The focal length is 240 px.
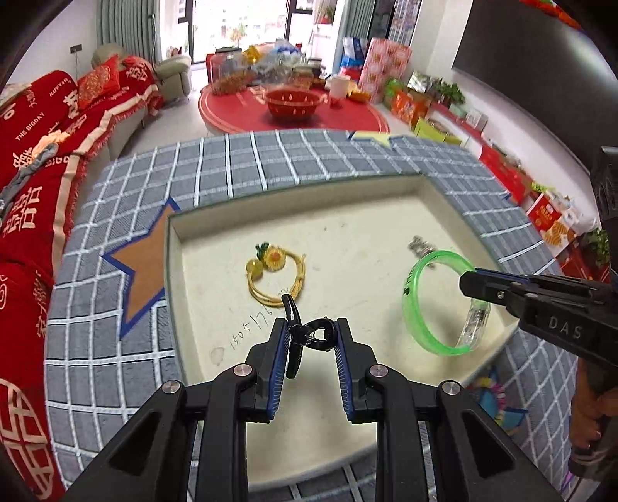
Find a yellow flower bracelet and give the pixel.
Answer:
(276, 275)

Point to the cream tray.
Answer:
(175, 247)

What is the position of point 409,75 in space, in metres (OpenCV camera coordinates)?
(1.035, -2.007, 1.782)

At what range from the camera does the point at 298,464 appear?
0.116 metres

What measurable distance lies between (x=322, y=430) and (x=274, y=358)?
3.51 inches

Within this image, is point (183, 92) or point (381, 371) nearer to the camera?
point (381, 371)

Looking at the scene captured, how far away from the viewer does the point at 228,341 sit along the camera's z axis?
0.157 meters

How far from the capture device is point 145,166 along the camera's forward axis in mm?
264

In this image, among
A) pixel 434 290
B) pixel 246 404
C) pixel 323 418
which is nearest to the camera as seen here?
pixel 246 404

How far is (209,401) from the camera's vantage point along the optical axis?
61 mm

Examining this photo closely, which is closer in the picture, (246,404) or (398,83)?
(246,404)

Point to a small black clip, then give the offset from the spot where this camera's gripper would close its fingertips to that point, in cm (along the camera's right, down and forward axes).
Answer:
(309, 334), offset (-0.1, 0.2, -1.0)

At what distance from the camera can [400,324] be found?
180 mm

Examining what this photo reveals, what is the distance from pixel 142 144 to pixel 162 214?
170.0cm

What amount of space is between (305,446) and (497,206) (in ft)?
1.450

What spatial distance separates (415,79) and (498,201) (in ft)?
8.023

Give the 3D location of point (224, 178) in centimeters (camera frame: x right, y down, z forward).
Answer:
(-10.3, -10.1, 25.7)

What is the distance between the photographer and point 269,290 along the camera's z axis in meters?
0.183

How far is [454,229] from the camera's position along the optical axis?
0.239m

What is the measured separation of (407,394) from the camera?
65mm
